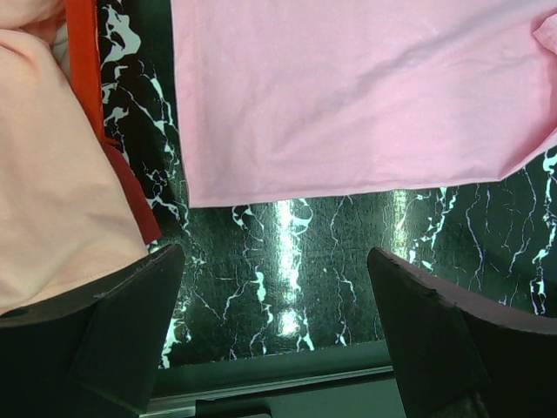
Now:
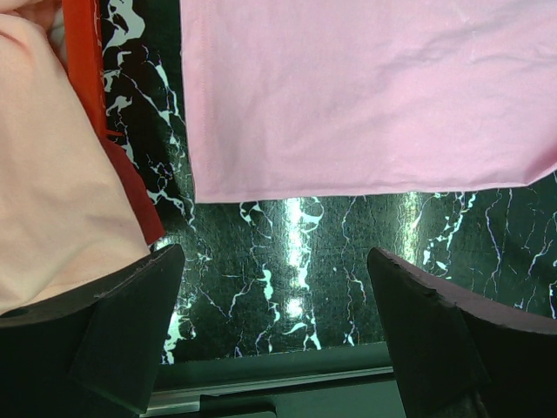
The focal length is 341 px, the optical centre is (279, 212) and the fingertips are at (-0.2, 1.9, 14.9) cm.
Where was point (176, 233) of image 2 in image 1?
[171, 238]
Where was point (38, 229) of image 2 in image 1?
[41, 228]
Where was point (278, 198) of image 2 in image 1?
[268, 201]
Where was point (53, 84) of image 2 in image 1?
[57, 93]
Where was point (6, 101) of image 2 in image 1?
[11, 109]
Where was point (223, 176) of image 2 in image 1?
[215, 181]
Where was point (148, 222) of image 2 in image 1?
[145, 224]
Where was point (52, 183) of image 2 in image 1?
[55, 184]
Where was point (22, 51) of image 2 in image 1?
[27, 64]
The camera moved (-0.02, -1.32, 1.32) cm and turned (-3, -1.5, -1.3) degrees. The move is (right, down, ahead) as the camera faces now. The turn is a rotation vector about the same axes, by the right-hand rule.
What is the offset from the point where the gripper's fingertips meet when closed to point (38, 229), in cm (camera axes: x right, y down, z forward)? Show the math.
In image 1: (41, 228)
Lens distortion: small
Without the rotation = (41, 228) rotated by (3, 1.5, 1.3) degrees = (54, 205)
Disparity in y = 205 - 229 = -24 px
Pixels from centre = 205 - 212 = -7 px
Depth = (focal length * move down - pixels from centre * move ahead) / disparity = (341 * (-1.32) - (-7) * 1.32) / (-24) = (-450.12 - (-9.24)) / (-24) = -440.88 / (-24) = 18.4 cm
Right of the camera ≈ -13.2 cm
Down from the camera ≈ 0.9 cm
Offset = (right, down, depth) - fingertips = (-13.2, 0.9, 18.4) - (-0.2, 1.9, 14.9) = (-13.0, -1.0, 3.5) cm
If I closed now, would that point be between the fingertips? no
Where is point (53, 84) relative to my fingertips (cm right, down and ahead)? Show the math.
In image 1: (57, 93)
Lens distortion: small
Without the rotation = (57, 93) rotated by (3, 1.5, 1.3) degrees = (68, 70)
Disparity in x = 68 - 53 = 15 px
Pixels from centre = 68 - 279 = -211 px
Depth = (focal length * move right - pixels from centre * move ahead) / disparity = (341 * (-0.02) - (-211) * 1.32) / 15 = (-6.82 - (-278.52)) / 15 = 271.7 / 15 = 18.1 cm
Right of the camera ≈ -12.2 cm
Down from the camera ≈ -6.9 cm
Offset = (right, down, depth) - fingertips = (-12.2, -6.9, 18.1) - (-0.2, 1.9, 14.9) = (-12.0, -8.8, 3.2) cm
If I closed now, would that point be between the fingertips? no
